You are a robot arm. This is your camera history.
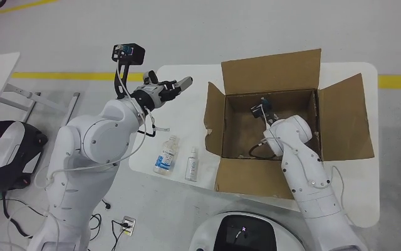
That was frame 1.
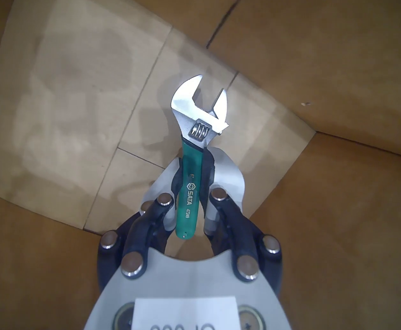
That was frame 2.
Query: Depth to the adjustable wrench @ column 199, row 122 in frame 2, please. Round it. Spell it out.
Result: four inches
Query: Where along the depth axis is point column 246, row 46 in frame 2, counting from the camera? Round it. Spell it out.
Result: four inches
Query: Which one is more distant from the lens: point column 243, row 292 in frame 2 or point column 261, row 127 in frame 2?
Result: point column 261, row 127 in frame 2
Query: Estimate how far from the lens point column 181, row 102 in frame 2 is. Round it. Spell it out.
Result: four inches
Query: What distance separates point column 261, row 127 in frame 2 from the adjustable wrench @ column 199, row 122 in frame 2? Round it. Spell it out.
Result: three inches
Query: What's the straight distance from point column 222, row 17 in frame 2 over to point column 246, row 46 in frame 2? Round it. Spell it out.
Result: one inch
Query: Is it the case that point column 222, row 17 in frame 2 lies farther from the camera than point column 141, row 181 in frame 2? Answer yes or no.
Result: no
